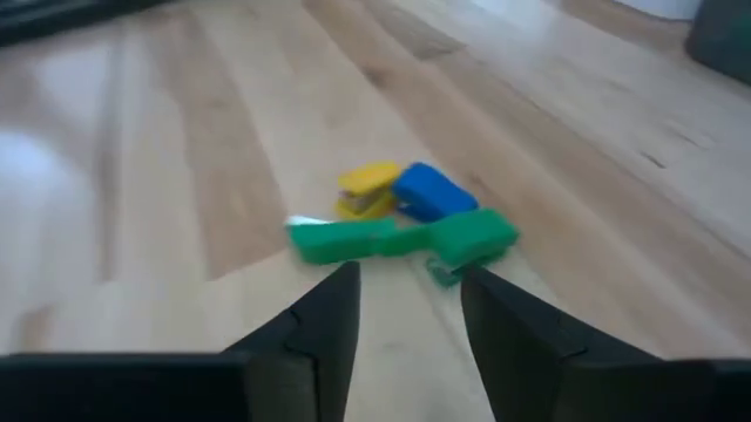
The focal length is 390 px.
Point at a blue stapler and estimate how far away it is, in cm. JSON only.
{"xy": [431, 198], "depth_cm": 17.3}
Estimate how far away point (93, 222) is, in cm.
21.7
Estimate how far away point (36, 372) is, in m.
0.036
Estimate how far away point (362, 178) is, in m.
0.183
